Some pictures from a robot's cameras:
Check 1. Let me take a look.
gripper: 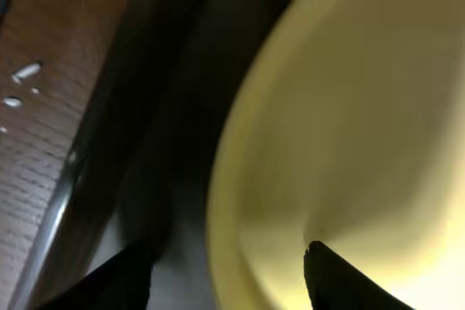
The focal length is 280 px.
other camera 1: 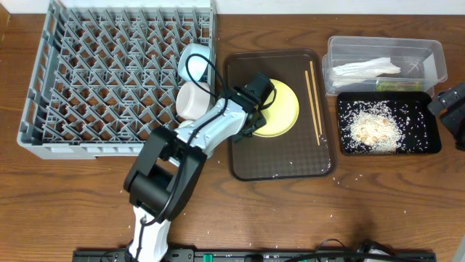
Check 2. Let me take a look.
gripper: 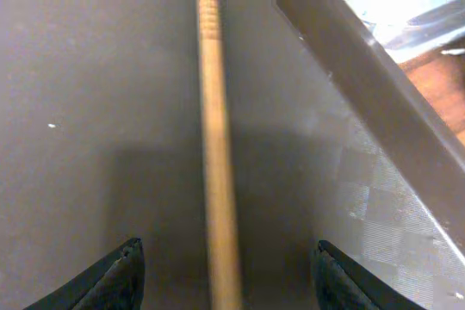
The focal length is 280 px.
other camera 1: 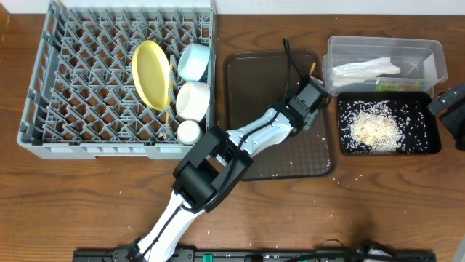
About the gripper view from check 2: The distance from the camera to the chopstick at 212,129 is four inches.
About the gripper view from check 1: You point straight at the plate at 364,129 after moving two inches right and one inch up.
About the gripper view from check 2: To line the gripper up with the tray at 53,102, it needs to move three inches left.
